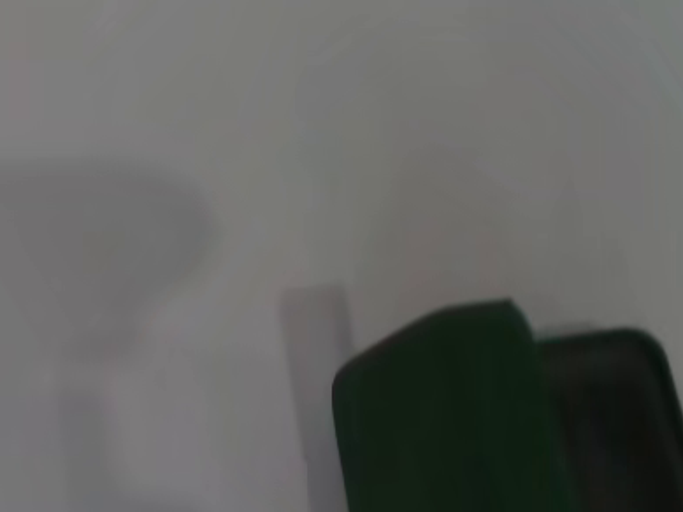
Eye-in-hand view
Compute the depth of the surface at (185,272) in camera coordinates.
268 millimetres
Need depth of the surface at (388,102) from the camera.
283 millimetres
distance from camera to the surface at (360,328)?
270 millimetres
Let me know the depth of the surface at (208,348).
265 millimetres
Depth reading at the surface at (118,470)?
255 millimetres
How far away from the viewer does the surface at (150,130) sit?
276 millimetres
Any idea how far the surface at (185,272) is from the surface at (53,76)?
64 millimetres
